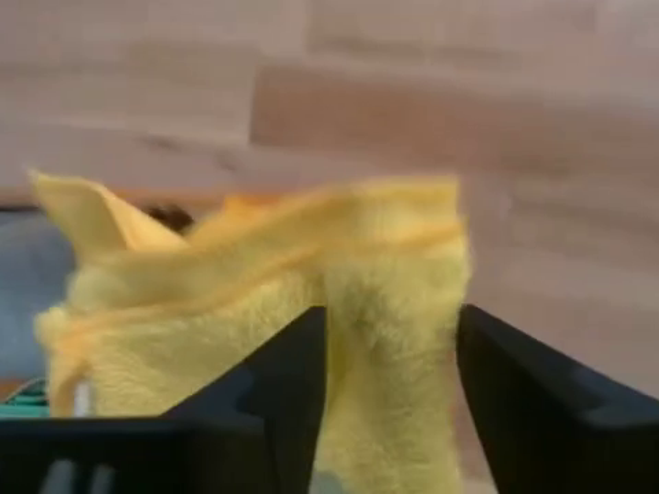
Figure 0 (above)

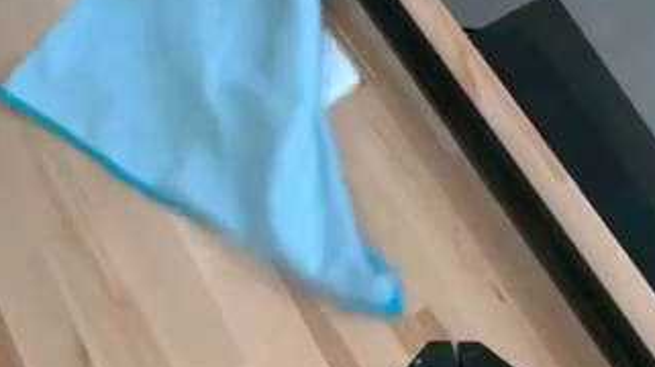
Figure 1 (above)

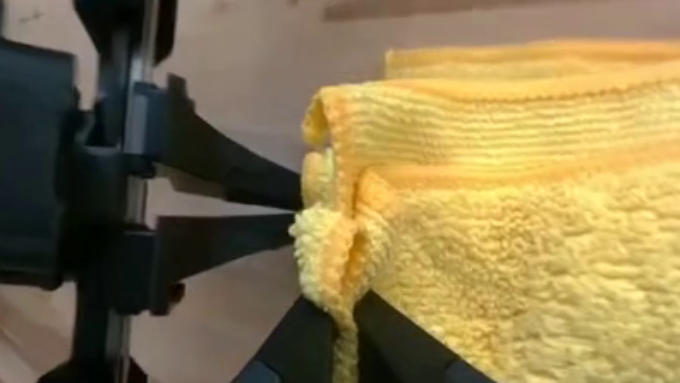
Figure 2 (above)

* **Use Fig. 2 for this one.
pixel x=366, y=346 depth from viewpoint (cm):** 8
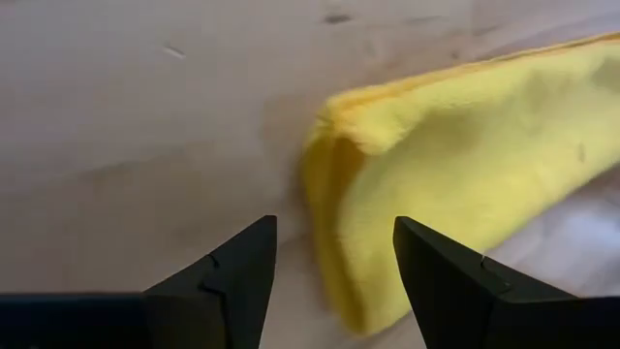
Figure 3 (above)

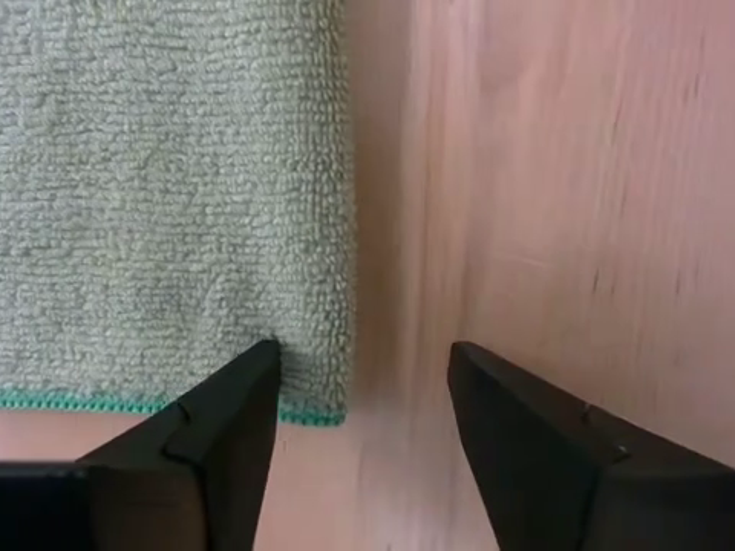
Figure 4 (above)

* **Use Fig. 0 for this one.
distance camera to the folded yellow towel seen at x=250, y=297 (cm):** 11
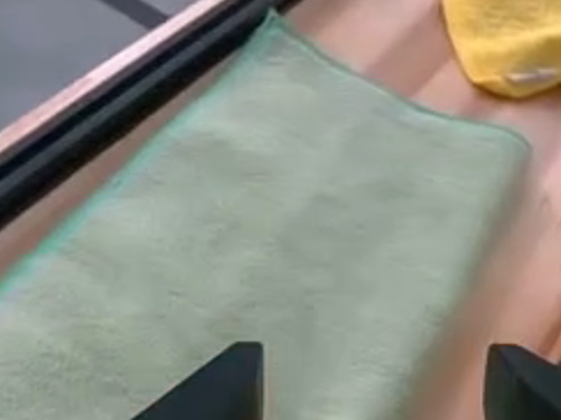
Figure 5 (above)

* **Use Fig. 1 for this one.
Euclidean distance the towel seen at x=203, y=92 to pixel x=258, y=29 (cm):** 6
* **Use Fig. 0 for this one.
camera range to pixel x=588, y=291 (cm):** 18
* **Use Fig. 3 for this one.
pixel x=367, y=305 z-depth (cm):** 13
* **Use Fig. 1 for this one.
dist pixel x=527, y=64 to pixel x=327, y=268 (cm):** 64
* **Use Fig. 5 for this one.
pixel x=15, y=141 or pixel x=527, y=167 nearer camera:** pixel x=15, y=141
